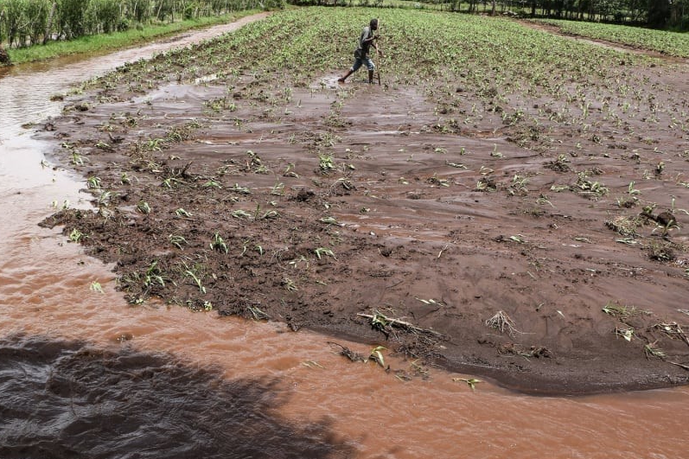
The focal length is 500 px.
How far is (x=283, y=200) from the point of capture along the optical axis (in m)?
6.54

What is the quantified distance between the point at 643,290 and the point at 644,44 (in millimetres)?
26692

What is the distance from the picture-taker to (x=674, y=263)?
5.17 metres

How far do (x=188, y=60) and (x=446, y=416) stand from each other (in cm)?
1674

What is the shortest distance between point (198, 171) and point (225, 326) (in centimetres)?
379

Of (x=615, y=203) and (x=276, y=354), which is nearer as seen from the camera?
(x=276, y=354)

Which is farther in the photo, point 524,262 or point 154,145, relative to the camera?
point 154,145

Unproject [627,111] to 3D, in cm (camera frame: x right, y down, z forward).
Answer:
(648, -272, 1150)

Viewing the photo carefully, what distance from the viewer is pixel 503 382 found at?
3.82m

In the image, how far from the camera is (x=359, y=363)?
3.95 meters

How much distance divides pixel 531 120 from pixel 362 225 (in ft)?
20.3

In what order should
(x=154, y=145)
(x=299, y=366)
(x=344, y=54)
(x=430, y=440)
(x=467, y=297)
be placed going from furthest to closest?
(x=344, y=54) > (x=154, y=145) > (x=467, y=297) > (x=299, y=366) > (x=430, y=440)

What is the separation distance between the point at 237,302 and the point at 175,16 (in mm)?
33704

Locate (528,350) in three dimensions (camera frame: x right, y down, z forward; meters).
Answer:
(1.48, 0.97, 4.10)

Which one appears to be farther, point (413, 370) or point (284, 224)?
point (284, 224)

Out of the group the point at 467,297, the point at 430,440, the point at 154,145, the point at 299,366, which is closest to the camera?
the point at 430,440

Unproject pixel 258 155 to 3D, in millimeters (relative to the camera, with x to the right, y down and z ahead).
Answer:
(-1405, -1219, 8133)

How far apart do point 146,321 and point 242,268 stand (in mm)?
1095

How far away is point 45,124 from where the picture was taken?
9.69m

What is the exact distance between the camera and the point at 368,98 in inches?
484

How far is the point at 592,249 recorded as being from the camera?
5.42m

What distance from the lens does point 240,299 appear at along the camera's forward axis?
15.2ft

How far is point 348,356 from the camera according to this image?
157 inches
